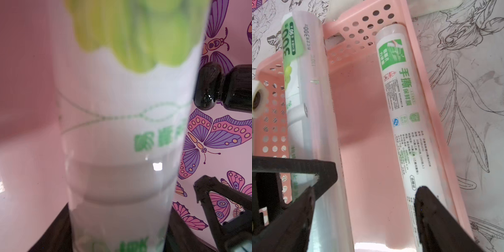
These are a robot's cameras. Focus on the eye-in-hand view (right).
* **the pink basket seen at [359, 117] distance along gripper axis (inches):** 6.4
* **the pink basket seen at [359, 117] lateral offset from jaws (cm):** 1.2 to the left
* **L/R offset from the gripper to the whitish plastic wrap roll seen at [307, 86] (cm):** 5.9 to the left
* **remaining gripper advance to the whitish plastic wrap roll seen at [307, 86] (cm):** 9.1
